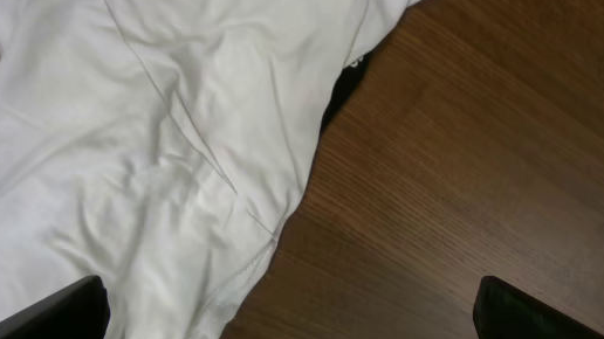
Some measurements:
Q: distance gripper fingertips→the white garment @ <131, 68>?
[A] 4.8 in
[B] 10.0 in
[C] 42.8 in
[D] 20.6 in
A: A
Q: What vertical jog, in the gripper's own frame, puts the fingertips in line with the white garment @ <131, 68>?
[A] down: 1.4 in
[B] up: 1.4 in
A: B
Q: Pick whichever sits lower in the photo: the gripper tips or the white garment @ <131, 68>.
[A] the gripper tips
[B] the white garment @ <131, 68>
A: A
